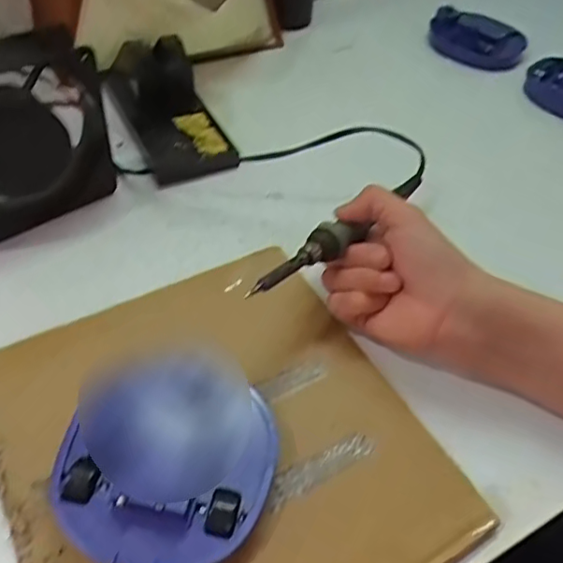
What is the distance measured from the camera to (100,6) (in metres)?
0.512

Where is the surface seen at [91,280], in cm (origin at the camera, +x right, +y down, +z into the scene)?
(-13.2, -0.1, 39.8)

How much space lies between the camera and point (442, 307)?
33.1cm

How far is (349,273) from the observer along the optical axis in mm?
357

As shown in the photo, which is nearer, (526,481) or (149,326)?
(526,481)

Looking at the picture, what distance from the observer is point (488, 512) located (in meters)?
0.305

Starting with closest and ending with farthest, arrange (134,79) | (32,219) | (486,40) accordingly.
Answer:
(32,219), (134,79), (486,40)

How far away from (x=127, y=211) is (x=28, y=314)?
112 millimetres

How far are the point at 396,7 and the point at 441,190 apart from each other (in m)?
0.426

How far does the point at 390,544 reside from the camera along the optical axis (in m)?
0.285

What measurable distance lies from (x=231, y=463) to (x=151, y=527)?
0.048 metres

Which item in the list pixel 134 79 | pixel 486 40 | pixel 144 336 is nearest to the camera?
pixel 144 336

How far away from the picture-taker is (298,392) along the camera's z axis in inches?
13.46

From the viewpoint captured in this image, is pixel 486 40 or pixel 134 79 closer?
pixel 134 79

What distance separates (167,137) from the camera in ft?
1.618

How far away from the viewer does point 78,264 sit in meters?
0.408

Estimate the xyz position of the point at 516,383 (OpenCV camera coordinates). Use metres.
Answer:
(0.138, 0.060, 0.337)

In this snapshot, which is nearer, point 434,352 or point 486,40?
point 434,352

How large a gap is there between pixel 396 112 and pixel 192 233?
1.731 ft

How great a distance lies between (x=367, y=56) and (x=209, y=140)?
367mm

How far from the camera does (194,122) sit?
1.642 ft

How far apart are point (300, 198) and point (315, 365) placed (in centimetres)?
16.6

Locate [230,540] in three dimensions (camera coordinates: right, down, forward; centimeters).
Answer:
(-2.4, 12.2, 27.2)
